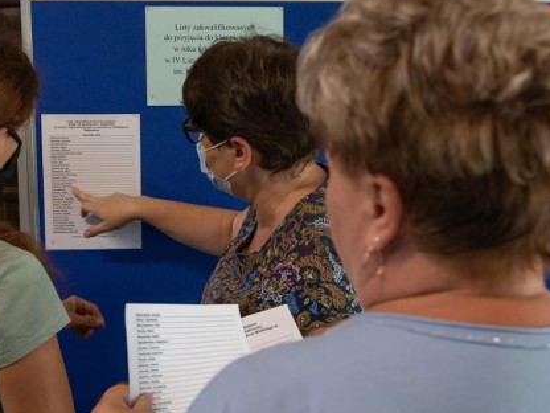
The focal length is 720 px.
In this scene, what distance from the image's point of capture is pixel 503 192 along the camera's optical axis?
1.76 ft

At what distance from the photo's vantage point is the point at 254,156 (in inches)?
50.2

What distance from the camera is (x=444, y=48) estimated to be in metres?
0.52

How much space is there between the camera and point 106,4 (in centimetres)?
167

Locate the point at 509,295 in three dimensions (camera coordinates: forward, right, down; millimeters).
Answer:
(572, 181, 69)

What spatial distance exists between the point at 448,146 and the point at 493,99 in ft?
0.14

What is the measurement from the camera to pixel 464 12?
53 centimetres

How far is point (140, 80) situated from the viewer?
1702 mm

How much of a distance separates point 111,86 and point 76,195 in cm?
27

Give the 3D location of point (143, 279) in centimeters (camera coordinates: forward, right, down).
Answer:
(178, -33, 18)

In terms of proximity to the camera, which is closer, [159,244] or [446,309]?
[446,309]

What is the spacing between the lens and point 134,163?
1728mm

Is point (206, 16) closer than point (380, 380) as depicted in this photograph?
No

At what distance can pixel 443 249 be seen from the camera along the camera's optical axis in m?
0.56

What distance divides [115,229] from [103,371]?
14.2 inches

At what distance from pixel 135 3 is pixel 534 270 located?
4.31 feet

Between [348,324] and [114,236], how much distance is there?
1262 mm

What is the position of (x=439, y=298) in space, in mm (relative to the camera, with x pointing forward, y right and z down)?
(569, 127, 71)

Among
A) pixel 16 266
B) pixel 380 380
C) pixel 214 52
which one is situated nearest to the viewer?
pixel 380 380

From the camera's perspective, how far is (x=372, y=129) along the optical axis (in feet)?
1.78

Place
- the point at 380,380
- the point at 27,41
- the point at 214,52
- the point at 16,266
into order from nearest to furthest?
the point at 380,380
the point at 16,266
the point at 214,52
the point at 27,41

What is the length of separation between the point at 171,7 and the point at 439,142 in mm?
1288
